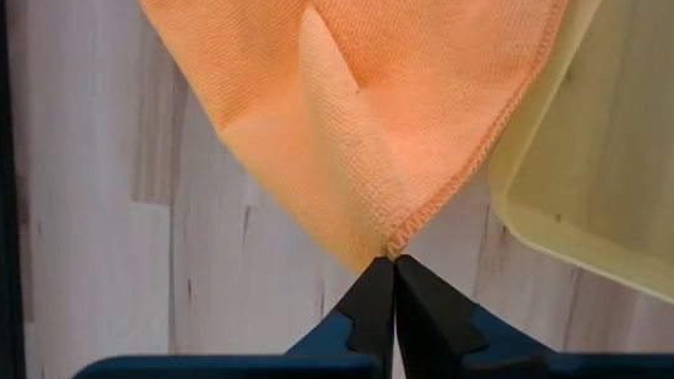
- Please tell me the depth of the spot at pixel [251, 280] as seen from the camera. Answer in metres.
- Approx. 0.235 metres.
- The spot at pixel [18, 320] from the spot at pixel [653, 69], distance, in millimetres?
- Approx. 383 millimetres.
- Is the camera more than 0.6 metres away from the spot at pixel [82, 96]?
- Nope.
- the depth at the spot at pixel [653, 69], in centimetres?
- Approx. 19.2 centimetres.
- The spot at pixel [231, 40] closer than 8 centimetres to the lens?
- Nope.
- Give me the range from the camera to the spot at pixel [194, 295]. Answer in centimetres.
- Approx. 24.1 centimetres.
